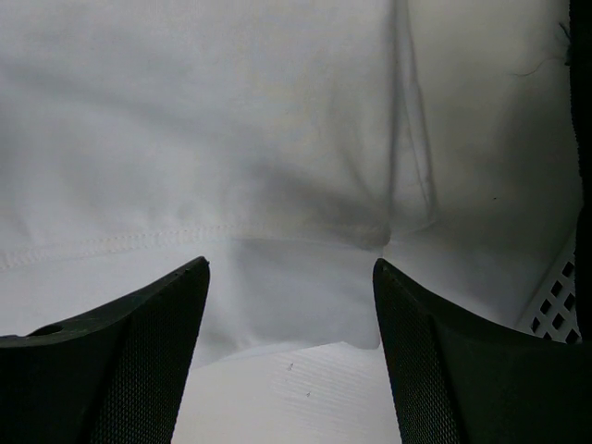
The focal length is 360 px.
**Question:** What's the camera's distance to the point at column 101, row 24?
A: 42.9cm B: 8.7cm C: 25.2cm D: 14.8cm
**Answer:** D

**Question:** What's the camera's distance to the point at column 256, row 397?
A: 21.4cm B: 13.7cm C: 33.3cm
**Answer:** A

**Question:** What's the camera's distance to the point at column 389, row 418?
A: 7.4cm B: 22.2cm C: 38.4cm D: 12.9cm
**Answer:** B

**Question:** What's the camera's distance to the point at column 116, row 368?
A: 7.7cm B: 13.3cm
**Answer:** A

